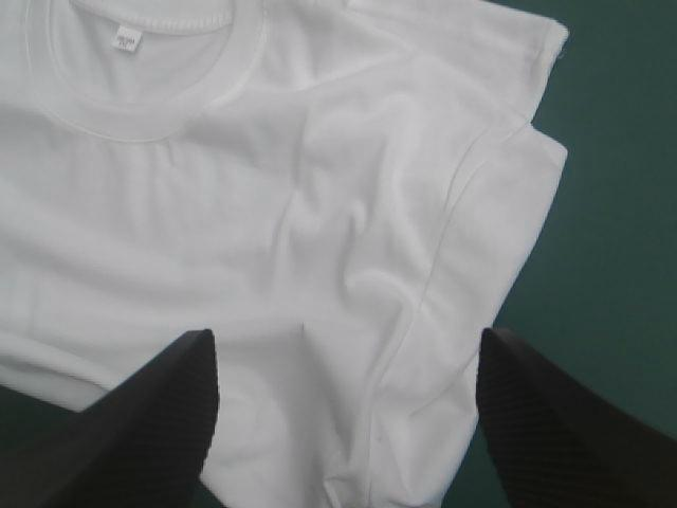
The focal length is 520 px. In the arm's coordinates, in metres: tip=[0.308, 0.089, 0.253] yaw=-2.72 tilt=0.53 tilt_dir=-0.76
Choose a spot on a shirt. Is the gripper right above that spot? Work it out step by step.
Shirt: pixel (266, 191)
Spot straight below the gripper: (403, 327)
Error right in the picture ≈ -0.082 m
Error up in the picture ≈ 0.077 m
Picture right, in the arm's axes = (cos(yaw), sin(yaw)) = (cos(-2.72), sin(-2.72)) = (-0.912, -0.409)
Picture up, in the arm's axes = (-sin(yaw), cos(yaw)) = (0.409, -0.912)
Move = error right * picture right + error up * picture up = -0.082 * (-0.912, -0.409) + 0.077 * (0.409, -0.912) = (0.106, -0.037) m
Goal = tip + move = (0.308, 0.089) + (0.106, -0.037) = (0.414, 0.052) m
Length of the move = sqrt(0.106^2 + (-0.037)^2) = 0.112 m
Lined up (within 0.02 m)? 0.112 >= 0.02, so no
